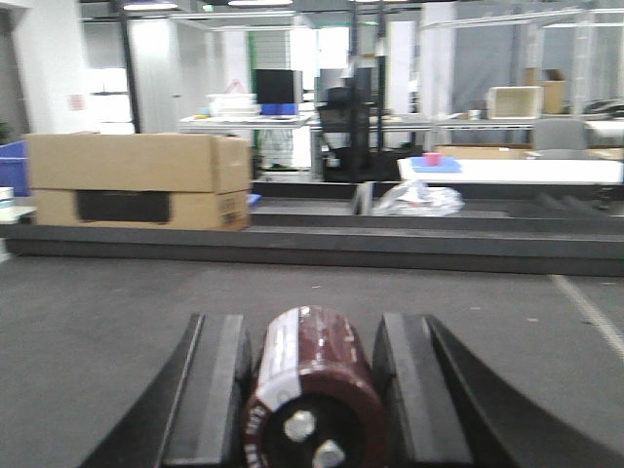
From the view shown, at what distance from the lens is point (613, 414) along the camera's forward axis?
0.591m

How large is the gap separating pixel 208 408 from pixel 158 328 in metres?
0.803

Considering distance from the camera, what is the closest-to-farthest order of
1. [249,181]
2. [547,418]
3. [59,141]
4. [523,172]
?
[547,418] < [59,141] < [249,181] < [523,172]

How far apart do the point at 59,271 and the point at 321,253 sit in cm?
58.9

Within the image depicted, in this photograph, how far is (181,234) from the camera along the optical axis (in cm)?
108.1

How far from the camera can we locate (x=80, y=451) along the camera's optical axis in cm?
56.9

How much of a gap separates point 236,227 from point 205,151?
26.2 centimetres

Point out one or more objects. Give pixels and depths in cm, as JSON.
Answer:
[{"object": "grey tabletop", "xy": [98, 311], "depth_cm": 89.6}]

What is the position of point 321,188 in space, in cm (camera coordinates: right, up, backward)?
(3.8, 11.3, -184.4)

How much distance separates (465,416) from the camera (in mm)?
77

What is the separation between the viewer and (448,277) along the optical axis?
979 millimetres

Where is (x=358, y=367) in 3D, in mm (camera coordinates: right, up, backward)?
(9, -29, -92)

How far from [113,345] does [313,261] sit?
0.438 m

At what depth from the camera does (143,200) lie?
1111mm

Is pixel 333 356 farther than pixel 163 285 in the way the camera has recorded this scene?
No

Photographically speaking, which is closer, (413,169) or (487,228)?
(487,228)

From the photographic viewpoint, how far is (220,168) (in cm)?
113.4

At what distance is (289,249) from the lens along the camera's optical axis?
3.459 ft
